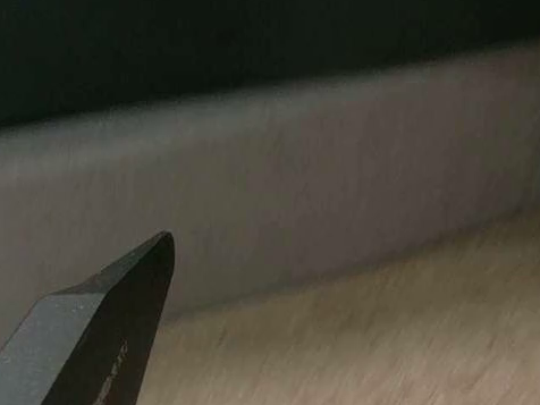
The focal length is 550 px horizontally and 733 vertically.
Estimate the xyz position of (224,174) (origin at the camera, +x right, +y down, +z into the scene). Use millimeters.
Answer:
(-38, -17, 501)

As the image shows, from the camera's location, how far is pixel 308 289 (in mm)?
574

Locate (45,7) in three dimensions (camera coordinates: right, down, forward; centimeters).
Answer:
(-16.1, -10.6, 43.6)

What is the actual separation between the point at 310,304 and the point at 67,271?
23.2 cm

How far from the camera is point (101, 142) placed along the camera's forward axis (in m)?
0.48

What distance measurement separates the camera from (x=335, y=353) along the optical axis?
1.720 ft

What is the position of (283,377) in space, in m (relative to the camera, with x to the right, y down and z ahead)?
(0.014, 0.125, 0.519)

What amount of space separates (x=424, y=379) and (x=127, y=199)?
29.4 centimetres

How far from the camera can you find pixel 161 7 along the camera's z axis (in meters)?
0.43

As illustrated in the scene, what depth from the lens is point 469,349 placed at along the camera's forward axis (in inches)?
19.51

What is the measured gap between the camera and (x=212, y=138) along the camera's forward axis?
1.589 ft

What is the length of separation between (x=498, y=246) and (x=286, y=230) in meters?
0.23

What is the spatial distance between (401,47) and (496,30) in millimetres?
82

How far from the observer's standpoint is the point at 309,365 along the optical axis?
1.711 ft

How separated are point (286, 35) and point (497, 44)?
180mm

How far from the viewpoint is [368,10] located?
434mm

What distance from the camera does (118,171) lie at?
49.6cm

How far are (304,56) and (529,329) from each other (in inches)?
11.27
